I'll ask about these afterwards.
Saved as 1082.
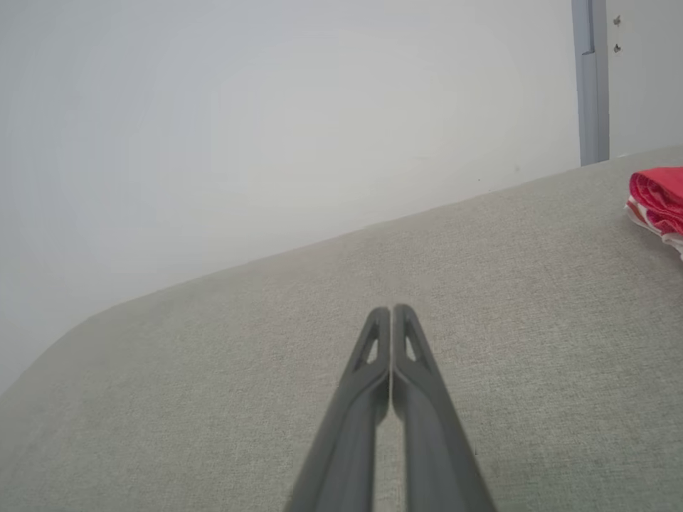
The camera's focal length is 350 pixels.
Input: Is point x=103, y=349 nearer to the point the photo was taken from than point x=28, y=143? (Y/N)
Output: Y
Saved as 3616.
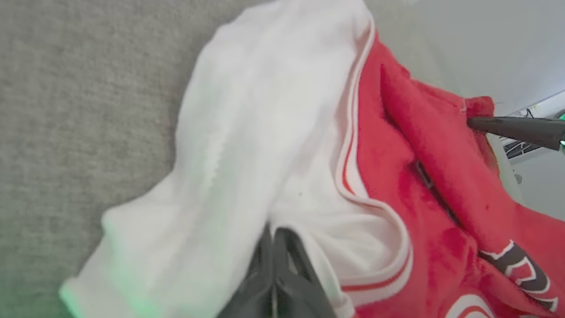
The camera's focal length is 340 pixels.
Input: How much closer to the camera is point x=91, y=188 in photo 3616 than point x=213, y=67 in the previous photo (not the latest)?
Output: 20 inches
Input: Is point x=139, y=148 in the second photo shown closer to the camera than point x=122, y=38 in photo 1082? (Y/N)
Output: Y
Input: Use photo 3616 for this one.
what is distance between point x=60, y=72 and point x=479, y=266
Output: About 9 inches
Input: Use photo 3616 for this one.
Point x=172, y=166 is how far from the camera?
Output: About 4 inches
